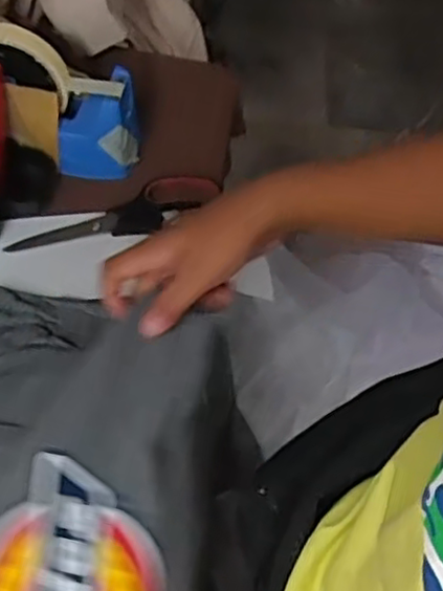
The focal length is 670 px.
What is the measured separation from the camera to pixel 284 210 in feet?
1.500

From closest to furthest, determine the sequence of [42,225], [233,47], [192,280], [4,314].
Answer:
1. [192,280]
2. [4,314]
3. [42,225]
4. [233,47]

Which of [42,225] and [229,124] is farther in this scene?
[229,124]

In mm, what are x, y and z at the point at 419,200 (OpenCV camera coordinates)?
(116, -52, 450)

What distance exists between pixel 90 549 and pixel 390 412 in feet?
0.677

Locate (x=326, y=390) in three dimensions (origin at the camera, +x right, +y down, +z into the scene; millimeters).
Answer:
(115, 109, 769)

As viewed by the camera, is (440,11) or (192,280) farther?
(440,11)

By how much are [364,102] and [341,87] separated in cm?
6.6

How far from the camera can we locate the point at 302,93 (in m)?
1.730

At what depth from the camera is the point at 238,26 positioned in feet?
5.932

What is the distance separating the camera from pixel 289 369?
779mm

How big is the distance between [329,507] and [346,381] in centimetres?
40.7

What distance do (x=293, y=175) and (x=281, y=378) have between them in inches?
14.03

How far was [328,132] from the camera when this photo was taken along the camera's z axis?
5.635 feet

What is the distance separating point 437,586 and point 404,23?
1.860 metres

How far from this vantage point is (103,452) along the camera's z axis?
17.19 inches

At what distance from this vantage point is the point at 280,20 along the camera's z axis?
184.4cm

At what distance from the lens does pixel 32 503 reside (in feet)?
1.360

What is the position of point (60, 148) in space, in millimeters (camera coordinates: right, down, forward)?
(-134, -116, 577)

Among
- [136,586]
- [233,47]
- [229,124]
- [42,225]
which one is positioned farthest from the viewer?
[233,47]

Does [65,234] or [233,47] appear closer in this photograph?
[65,234]

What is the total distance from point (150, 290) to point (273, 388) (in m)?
0.319

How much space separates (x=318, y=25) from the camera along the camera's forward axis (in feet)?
6.114
